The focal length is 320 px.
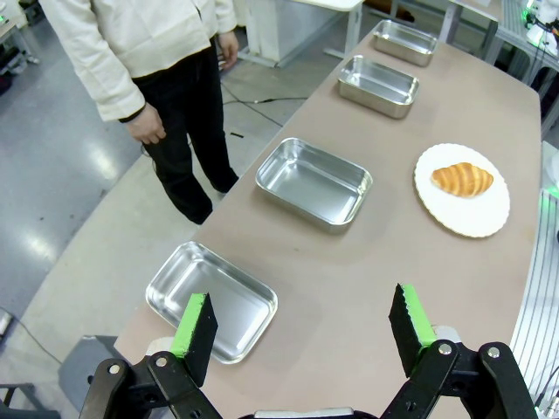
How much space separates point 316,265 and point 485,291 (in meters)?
0.316

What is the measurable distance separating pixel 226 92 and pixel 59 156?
4.356 feet

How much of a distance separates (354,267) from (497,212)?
0.330 m

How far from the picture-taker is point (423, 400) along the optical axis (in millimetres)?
72

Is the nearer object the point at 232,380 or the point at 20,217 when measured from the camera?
the point at 232,380

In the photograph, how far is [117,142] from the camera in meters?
1.925

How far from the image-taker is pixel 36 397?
1129 mm

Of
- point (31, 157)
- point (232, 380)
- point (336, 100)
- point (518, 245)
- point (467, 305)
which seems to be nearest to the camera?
point (232, 380)

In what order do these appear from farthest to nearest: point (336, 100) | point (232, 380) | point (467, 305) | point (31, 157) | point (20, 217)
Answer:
point (31, 157) → point (20, 217) → point (336, 100) → point (467, 305) → point (232, 380)

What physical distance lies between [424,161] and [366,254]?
24.5 centimetres

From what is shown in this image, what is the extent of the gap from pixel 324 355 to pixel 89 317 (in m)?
1.441

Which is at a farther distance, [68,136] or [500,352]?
[68,136]

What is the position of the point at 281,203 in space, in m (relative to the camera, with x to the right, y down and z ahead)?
(0.004, -0.018, 0.554)

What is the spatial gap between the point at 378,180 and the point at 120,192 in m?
1.613

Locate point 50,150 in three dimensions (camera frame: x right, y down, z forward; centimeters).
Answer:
(-176.8, -49.1, 196.0)

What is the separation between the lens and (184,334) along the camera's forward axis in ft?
0.356

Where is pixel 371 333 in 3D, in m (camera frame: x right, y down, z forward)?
(0.145, 0.187, 0.460)

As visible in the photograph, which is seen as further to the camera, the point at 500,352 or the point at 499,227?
the point at 499,227

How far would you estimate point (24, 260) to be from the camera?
5.019ft

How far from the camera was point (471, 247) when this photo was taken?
51.7 centimetres

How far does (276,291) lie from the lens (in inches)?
19.73

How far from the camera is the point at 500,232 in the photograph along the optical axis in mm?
527

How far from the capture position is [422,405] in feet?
0.230
